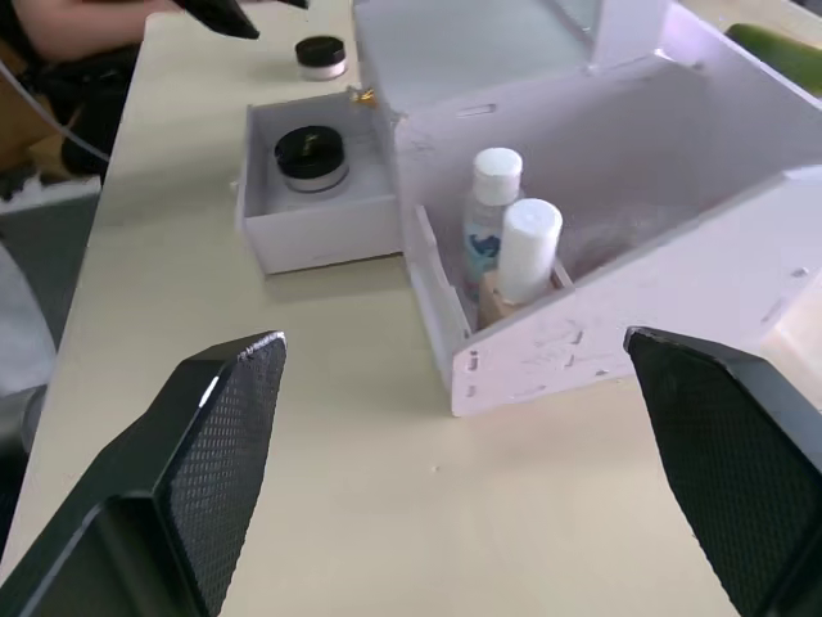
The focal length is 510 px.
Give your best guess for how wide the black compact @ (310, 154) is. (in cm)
4.9
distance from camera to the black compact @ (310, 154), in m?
0.371
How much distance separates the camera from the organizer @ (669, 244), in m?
0.206
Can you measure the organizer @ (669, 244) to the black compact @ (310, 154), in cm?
25.9
